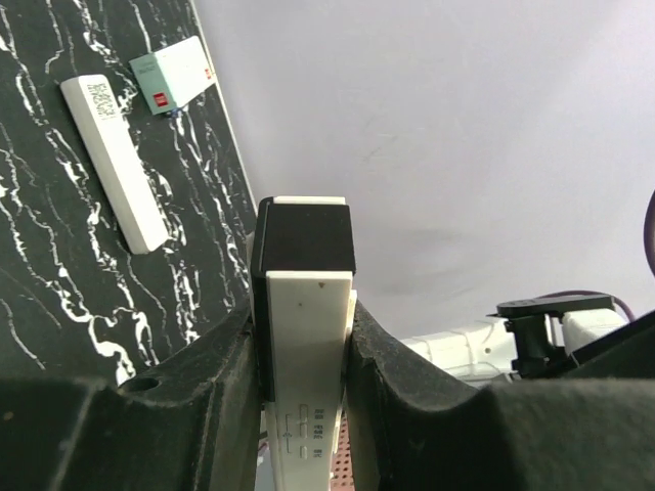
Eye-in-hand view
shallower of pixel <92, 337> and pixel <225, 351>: Pixel <225, 351>.
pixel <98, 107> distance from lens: 34.3 cm.
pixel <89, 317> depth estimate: 32.6 cm.
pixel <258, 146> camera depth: 72.1 cm.
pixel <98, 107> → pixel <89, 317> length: 16.5 cm.
